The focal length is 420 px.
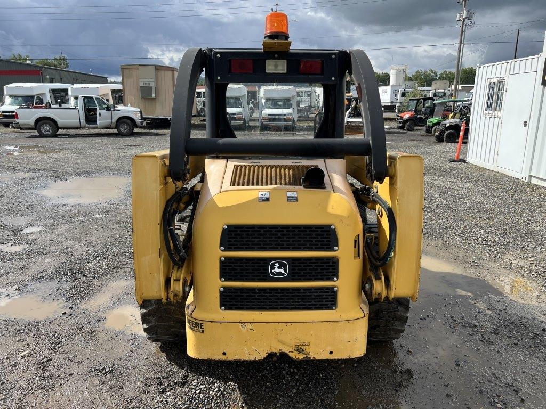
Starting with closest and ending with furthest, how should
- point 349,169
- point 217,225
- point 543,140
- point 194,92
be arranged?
1. point 217,225
2. point 194,92
3. point 349,169
4. point 543,140

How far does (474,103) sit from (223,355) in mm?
13041

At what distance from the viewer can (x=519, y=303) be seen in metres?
4.21

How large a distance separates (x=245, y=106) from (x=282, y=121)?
343 mm

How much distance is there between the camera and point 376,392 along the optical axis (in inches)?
113

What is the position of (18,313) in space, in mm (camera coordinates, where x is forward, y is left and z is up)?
(3922, 2369, -1020)

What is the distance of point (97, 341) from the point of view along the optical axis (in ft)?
11.4

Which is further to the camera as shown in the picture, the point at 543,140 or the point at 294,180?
the point at 543,140

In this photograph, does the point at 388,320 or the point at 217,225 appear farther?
the point at 388,320

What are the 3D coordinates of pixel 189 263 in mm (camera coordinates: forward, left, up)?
(2865, 567, -401)

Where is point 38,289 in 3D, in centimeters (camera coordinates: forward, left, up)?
(439, 245, -89)

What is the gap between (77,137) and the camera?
2066cm

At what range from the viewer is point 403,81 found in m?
52.8

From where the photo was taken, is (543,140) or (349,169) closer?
(349,169)

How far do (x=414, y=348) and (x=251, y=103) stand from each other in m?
2.42

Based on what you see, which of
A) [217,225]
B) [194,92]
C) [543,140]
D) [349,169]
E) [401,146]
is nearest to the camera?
[217,225]

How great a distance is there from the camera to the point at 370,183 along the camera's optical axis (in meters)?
3.20

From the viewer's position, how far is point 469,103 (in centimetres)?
2167

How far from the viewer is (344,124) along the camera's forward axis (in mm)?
3572

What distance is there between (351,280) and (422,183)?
2.45ft

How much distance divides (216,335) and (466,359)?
2038 mm

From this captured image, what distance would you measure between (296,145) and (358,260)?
2.78 ft

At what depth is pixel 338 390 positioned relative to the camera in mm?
2893
